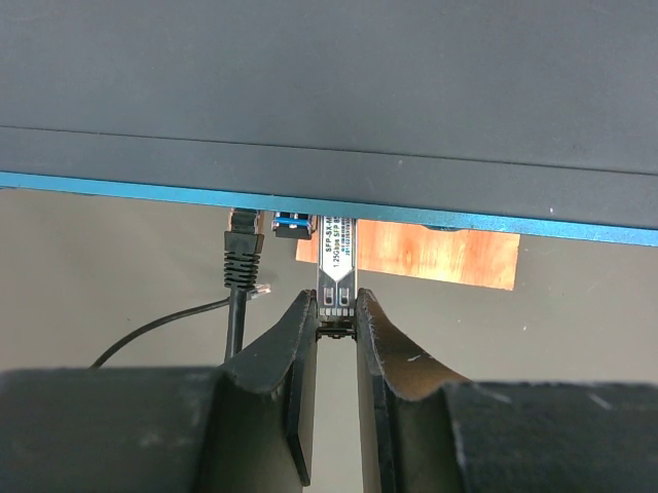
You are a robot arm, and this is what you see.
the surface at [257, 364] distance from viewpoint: 0.08 m
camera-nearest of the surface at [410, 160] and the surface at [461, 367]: the surface at [410, 160]
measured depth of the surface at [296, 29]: 0.13 m
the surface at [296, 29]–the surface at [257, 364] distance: 0.10 m
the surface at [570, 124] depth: 0.12 m
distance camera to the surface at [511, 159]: 0.12 m
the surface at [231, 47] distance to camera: 0.13 m
